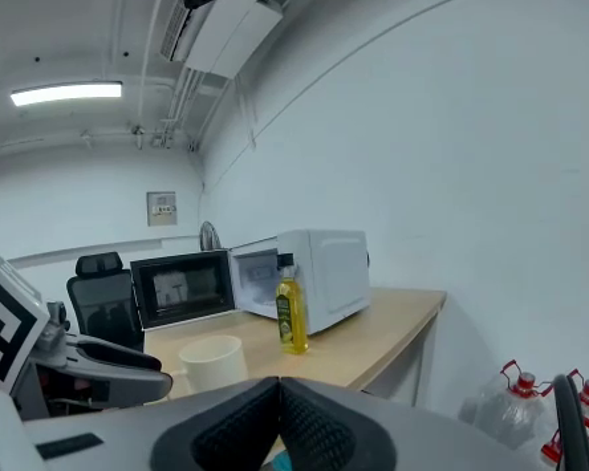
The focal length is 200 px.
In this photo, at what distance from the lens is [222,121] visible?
251.7cm

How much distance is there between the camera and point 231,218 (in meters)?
2.31

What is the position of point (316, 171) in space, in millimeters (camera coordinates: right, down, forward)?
(144, -420, 1327)

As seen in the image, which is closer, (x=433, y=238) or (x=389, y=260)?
(x=433, y=238)

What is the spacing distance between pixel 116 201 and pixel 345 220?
10.503 feet

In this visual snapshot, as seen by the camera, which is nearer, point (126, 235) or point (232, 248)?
point (232, 248)

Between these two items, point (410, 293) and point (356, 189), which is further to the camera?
point (356, 189)

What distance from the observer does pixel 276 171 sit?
5.430 feet

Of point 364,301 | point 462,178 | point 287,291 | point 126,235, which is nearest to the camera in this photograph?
point 287,291

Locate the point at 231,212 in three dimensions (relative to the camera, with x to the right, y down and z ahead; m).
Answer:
(-0.735, -0.278, 2.322)

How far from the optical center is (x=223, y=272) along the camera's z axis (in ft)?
2.35

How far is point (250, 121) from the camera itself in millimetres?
1961

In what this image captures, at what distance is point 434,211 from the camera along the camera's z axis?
2.588ft

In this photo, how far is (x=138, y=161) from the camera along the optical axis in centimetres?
265.2

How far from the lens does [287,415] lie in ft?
0.25

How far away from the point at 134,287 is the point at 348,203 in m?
1.08

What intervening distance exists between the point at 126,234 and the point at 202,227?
4.829 feet

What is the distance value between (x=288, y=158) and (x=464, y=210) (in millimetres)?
1209

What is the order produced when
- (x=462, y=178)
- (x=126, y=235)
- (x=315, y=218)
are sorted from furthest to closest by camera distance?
1. (x=126, y=235)
2. (x=315, y=218)
3. (x=462, y=178)

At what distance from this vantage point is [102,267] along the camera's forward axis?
113.8cm

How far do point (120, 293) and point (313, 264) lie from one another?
1504mm

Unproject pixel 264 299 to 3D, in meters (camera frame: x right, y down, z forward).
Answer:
(-0.111, 0.234, 0.711)

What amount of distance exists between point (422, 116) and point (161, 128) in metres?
3.30
